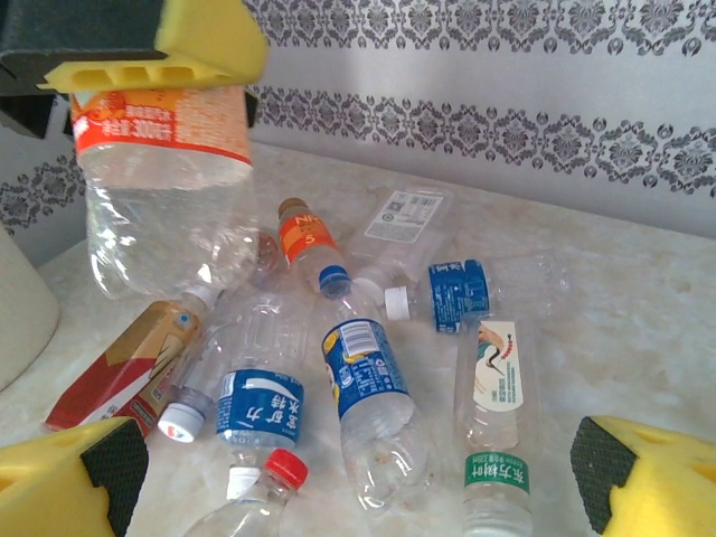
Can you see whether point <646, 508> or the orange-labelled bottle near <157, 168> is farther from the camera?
orange-labelled bottle near <157, 168>

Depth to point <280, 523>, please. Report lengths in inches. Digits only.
12.3

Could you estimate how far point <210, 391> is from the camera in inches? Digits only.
14.5

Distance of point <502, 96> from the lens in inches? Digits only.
19.8

